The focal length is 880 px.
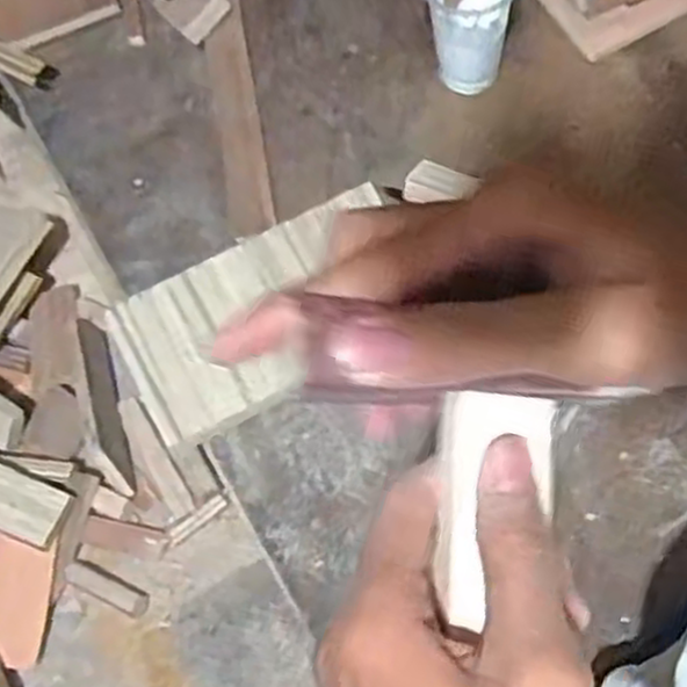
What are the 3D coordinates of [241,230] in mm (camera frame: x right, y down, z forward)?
(-72, -80, 685)

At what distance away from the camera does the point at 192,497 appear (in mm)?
636

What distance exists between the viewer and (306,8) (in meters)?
0.757

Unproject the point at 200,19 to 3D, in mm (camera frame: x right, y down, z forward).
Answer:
(-106, -247, 746)

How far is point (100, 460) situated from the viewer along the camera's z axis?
25.60 inches

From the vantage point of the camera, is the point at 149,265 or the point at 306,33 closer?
the point at 149,265

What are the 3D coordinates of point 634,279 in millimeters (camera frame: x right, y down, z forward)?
(75, -16, 221)

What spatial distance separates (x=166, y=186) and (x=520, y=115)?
0.272 metres

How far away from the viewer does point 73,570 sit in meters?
0.618

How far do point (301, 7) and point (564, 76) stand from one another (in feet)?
0.727

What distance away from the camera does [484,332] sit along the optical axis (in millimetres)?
223

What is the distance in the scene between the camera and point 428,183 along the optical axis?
25.22 inches

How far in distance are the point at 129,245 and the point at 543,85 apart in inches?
13.12

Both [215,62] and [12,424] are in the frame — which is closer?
[12,424]

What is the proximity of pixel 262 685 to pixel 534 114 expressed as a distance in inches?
18.27

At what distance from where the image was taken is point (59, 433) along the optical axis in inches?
26.68

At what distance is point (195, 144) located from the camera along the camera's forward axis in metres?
0.712

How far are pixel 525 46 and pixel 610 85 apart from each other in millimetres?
76

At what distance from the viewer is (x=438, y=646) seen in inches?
8.57

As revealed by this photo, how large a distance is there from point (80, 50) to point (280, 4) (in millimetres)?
162
